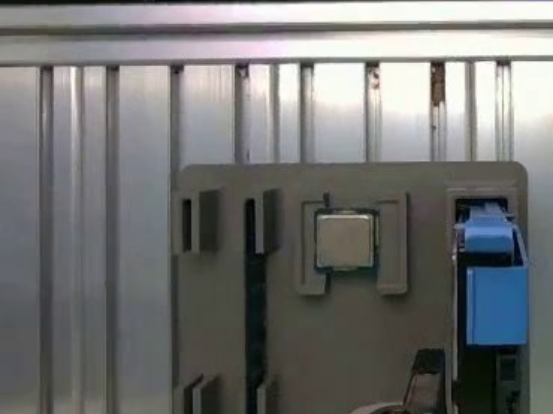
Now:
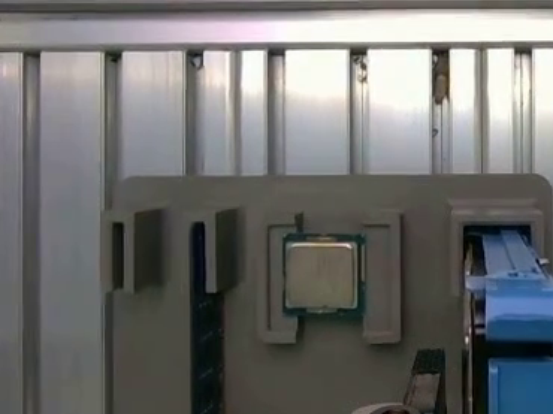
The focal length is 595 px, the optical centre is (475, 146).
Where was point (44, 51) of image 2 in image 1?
[122, 65]
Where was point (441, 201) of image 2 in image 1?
[439, 182]
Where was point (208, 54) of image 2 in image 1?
[252, 67]
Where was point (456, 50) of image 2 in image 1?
[450, 62]
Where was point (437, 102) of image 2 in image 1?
[435, 104]
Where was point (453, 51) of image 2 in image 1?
[448, 63]
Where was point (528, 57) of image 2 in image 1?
[508, 68]
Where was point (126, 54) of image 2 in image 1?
[187, 67]
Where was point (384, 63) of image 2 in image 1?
[393, 73]
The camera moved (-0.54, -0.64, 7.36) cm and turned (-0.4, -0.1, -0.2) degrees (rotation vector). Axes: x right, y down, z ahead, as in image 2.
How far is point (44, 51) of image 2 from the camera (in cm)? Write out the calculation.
Match in image 1: (122, 65)
Lens distortion: too large to triangulate
Estimated depth ≈ 28.6 cm
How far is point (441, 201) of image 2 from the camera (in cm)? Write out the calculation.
Match in image 1: (439, 182)
Lens distortion: small
With the camera's turn undone = (439, 182) rotated by (0.4, 0.1, 0.2) degrees = (440, 178)
Parallax in y = 178 − 201 = -23 px
Pixels from centre = 178 − 146 = 32 px
Depth = (focal length × move down − pixels from centre × move ahead) ÷ parallax = (595 × (-0.64) − 32 × 7.36) ÷ (-23) = (-380.8 − 235.52) ÷ (-23) = -616.32 ÷ (-23) = 26.8 cm
